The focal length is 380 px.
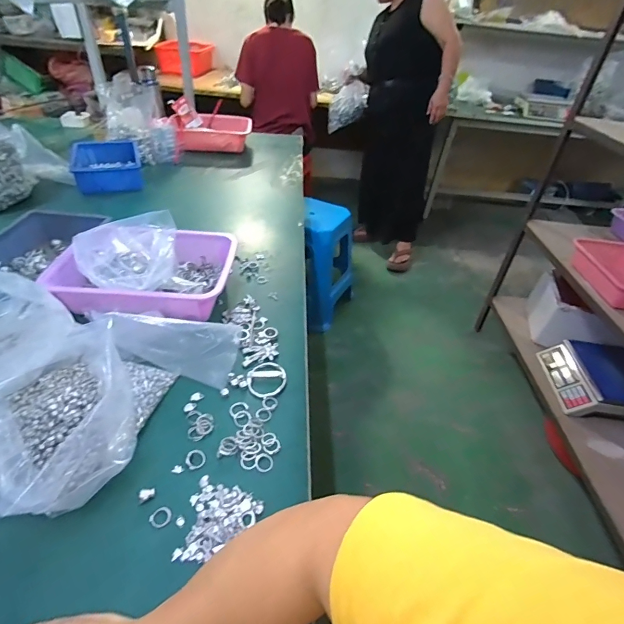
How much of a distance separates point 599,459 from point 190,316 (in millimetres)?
1149

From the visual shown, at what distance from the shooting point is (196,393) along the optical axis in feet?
1.804

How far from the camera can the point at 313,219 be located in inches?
62.43

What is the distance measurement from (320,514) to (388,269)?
6.372ft

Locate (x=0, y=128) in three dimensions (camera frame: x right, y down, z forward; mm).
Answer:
(-770, -454, 930)

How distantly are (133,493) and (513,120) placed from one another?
8.142ft

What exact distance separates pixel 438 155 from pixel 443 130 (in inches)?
6.57

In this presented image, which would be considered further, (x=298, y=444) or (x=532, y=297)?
(x=532, y=297)

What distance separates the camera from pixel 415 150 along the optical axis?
196.0 cm

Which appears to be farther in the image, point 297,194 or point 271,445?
point 297,194

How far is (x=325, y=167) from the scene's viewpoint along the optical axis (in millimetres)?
2422

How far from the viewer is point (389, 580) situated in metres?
0.210

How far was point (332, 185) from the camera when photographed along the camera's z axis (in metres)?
2.502

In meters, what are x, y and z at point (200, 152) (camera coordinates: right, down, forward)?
(-0.390, -0.558, 1.313)

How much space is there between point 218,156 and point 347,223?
62.2cm

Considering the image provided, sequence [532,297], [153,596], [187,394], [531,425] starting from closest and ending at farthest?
[153,596] < [187,394] < [531,425] < [532,297]

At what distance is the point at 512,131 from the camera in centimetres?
214.2

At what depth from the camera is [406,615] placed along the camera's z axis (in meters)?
0.194

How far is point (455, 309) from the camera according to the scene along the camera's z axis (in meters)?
1.794

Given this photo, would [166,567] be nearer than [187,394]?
Yes

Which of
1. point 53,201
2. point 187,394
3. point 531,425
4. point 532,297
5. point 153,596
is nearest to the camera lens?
point 153,596

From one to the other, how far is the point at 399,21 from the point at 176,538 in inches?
82.31

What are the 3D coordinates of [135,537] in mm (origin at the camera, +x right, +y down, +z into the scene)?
(-191, 244, 407)
